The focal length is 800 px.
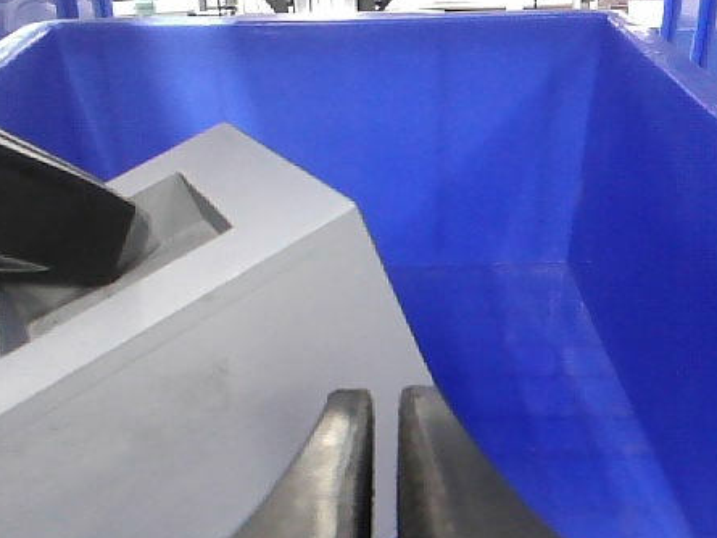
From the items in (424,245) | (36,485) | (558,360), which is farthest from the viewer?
(424,245)

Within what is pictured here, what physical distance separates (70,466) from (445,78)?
0.382m

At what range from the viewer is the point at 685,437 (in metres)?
0.348

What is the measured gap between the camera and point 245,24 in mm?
463

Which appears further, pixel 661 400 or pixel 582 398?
pixel 582 398

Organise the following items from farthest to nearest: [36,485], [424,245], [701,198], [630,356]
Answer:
1. [424,245]
2. [630,356]
3. [701,198]
4. [36,485]

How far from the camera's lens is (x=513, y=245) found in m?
0.534

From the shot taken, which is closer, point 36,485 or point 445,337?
point 36,485

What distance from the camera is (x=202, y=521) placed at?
0.500 ft

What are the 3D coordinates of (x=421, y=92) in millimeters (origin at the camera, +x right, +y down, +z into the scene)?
(38, -107, 480)

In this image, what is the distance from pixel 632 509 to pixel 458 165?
0.769 feet

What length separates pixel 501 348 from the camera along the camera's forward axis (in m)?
0.463

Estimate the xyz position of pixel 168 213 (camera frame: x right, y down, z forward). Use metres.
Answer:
(-0.047, -0.014, 0.198)

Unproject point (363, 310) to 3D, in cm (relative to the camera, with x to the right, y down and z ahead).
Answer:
(0.1, 0.8, 15.5)

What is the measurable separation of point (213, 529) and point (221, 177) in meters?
0.077

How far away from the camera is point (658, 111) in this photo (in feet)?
1.228

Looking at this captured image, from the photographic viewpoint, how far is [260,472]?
154 millimetres

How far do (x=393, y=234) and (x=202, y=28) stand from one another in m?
0.177

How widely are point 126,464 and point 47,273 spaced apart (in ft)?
0.198

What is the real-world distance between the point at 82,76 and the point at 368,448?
1.428 feet

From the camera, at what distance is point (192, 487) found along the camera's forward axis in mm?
149

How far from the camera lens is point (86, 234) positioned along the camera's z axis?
0.187m

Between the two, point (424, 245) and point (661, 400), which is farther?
point (424, 245)
